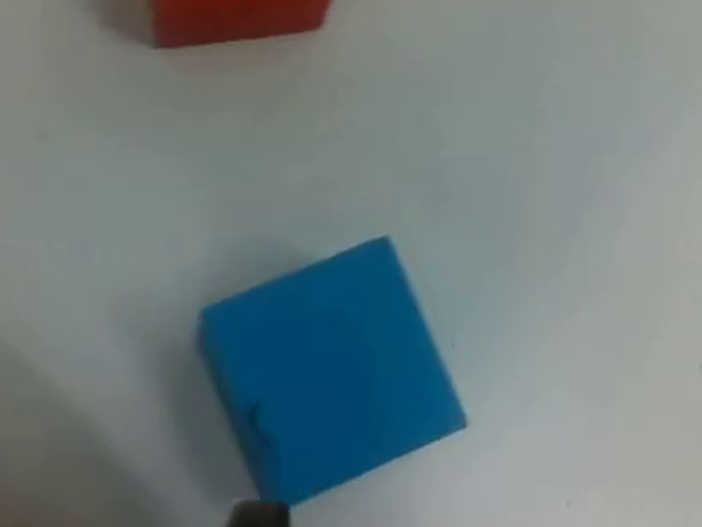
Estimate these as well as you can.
How far does the blue cube @ (331, 370) sit from the spot at (696, 86), in inches? Format: JSON
=> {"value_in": 6.1}
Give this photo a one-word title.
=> Blocks
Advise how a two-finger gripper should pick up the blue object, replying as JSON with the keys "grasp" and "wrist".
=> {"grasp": "close on two opposite side faces", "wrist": "rotate to line up with its tilted edges"}
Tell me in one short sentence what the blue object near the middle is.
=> It is a blue cube-shaped block.
Give the depth of the spot at (560, 88) relative to the camera. Give it in inches. Format: JSON
=> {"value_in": 12.4}
depth from camera for the blue cube @ (331, 370)
Give it in inches. Format: JSON
=> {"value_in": 9.5}
